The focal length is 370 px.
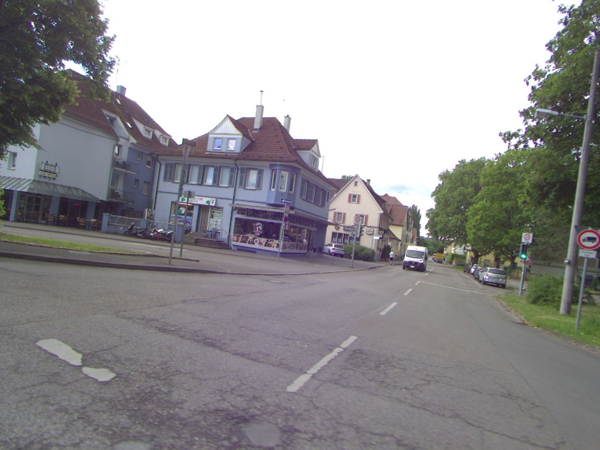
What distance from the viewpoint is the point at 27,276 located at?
787cm

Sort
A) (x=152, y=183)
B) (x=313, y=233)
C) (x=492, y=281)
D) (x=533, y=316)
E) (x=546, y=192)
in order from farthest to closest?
(x=152, y=183), (x=313, y=233), (x=492, y=281), (x=546, y=192), (x=533, y=316)

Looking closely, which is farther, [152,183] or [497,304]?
[152,183]

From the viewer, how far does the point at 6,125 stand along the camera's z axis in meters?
14.1

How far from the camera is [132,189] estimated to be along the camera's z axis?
38.2 metres

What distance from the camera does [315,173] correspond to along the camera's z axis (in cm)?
3330

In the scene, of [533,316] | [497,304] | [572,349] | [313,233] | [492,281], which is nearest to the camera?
[572,349]

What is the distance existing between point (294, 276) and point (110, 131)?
2713 cm

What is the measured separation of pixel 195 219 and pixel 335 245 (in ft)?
58.2

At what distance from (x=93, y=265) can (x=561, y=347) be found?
12.6 metres

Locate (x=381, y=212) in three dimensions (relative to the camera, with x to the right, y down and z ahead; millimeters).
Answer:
(10557, -1555, 48168)

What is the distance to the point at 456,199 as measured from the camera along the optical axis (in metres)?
75.2

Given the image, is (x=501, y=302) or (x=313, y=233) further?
(x=313, y=233)

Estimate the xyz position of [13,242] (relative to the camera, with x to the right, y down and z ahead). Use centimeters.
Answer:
(-941, 55, 1207)

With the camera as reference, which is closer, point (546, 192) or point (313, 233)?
point (546, 192)

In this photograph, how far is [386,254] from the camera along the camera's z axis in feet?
165

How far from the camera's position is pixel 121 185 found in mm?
36967

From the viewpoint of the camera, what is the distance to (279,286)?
39.8 feet

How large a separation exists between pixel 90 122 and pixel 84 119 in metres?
0.49

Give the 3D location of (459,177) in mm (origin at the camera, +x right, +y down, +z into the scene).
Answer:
(33207, -9571, 77635)

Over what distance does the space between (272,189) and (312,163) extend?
6406mm

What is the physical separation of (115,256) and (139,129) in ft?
102

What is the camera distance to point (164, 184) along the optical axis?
3345cm
